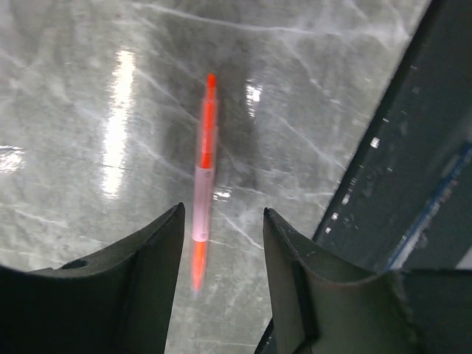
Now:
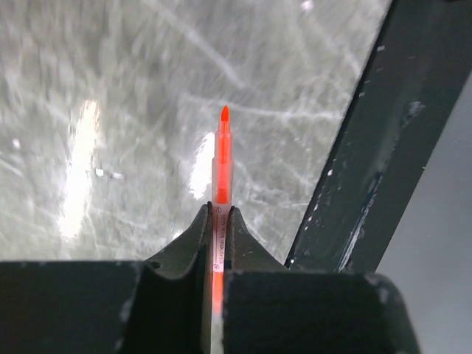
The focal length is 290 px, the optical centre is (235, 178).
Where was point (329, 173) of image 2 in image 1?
[373, 144]
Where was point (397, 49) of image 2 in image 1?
out of view
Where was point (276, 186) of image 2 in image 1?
[277, 165]
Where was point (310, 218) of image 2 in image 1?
[335, 216]
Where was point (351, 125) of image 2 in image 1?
[425, 54]
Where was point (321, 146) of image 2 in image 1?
[360, 95]
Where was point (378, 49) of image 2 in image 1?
out of view
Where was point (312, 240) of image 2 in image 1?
[337, 247]
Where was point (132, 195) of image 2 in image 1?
[30, 177]
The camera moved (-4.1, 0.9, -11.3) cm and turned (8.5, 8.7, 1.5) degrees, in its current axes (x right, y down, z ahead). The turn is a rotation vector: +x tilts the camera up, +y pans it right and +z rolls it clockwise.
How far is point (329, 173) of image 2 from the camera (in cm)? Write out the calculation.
Same point in image 1: (373, 144)
Lens distortion: small
Corrected for the turn = (373, 144) rotated by (-8.5, -8.7, -1.5) degrees = (321, 185)
Parallax in y = 185 − 173 = 12 px
Pixels from centre = 185 − 178 = 7 px
Depth = (focal length × move down − pixels from centre × move ahead) ÷ parallax = (290 × 0.9 − 7 × (-11.3)) ÷ 12 = (261 − (-79.1)) ÷ 12 = 340.1 ÷ 12 = 28.3 cm
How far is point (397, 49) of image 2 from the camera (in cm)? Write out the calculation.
Same point in image 1: out of view, so can't triangulate
Estimated depth ≈ 26.2 cm
